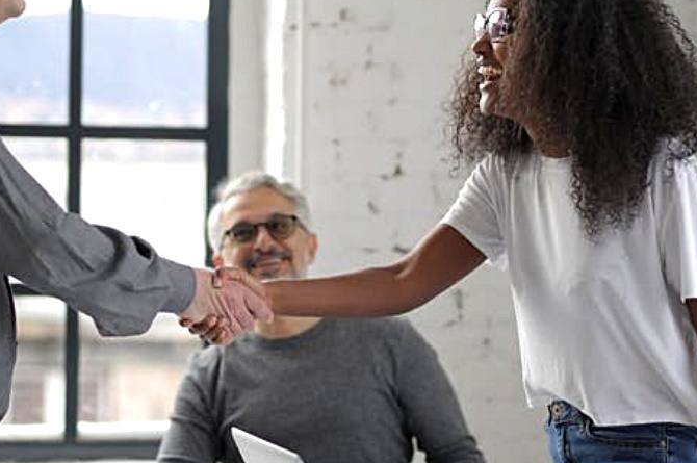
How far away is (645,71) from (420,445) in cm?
120

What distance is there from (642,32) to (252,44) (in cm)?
198

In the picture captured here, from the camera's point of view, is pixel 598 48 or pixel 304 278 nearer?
pixel 598 48

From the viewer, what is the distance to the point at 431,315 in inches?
167

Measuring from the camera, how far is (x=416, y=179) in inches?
166

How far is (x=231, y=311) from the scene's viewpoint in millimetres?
2906

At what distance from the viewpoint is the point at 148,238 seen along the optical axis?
446cm

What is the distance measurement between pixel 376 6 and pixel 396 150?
0.36 m

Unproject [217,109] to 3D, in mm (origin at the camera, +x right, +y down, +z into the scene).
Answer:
(-351, -328, 4489)

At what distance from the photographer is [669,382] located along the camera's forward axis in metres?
2.54

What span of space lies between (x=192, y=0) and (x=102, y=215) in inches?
25.0

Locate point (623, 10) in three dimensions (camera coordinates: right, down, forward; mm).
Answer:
(435, -349, 2676)

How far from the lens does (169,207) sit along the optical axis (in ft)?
14.7

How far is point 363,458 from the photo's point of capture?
3465mm

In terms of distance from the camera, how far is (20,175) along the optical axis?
2336mm

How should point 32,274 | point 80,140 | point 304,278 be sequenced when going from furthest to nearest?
point 80,140 → point 304,278 → point 32,274

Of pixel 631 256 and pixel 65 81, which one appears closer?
pixel 631 256

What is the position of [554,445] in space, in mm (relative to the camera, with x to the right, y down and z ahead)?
(331, 344, 2711)

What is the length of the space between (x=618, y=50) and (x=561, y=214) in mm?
271

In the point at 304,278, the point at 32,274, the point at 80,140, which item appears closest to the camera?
the point at 32,274

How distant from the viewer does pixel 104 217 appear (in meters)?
4.45

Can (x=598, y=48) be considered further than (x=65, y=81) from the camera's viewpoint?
No

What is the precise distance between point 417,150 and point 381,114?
0.42 feet
